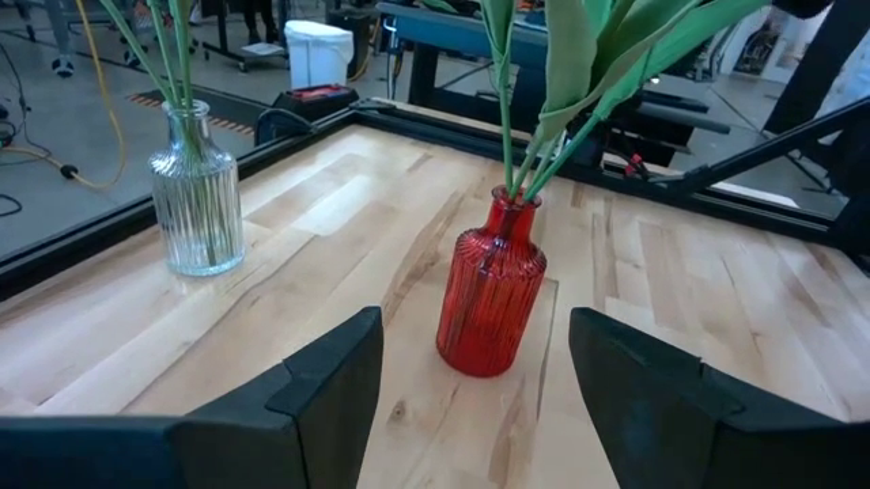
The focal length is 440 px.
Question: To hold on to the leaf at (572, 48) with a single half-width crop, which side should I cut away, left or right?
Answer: left

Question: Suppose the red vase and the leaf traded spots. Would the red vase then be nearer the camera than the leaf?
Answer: yes

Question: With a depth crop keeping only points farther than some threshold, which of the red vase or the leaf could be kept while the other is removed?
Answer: the red vase

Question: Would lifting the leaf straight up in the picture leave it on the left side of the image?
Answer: no

